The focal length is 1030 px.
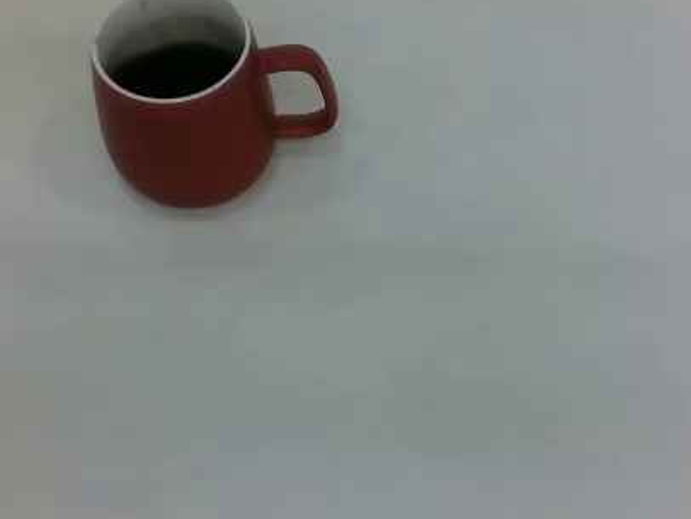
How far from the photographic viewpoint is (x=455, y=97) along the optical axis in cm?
62.5

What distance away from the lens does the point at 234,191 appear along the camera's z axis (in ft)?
1.87

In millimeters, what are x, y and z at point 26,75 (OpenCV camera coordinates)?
(-192, -110, 631)

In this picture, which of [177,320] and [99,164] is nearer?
[177,320]

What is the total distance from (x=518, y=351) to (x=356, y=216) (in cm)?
11.8

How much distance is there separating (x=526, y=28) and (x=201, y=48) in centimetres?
21.0

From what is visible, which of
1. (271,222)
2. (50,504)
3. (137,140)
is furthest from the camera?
(271,222)

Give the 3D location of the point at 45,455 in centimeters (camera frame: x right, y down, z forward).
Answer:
(-14.6, 9.5, 49.8)

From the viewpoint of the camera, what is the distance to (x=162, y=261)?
560 mm

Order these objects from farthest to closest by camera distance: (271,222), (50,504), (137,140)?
(271,222) → (137,140) → (50,504)

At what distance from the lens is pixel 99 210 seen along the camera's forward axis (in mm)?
577

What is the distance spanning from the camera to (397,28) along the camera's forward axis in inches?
25.78

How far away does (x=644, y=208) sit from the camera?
0.58 m

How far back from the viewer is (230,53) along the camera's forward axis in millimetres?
558

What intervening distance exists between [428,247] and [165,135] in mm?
153

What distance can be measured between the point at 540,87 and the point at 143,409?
30.3 cm

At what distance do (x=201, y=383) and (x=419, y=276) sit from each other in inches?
5.12

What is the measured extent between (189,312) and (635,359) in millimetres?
231

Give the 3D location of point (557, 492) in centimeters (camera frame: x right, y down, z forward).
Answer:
(10.1, 11.1, 49.1)

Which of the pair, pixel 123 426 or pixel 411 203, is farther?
pixel 411 203

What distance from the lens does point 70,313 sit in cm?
54.1

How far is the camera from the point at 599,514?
0.49 metres
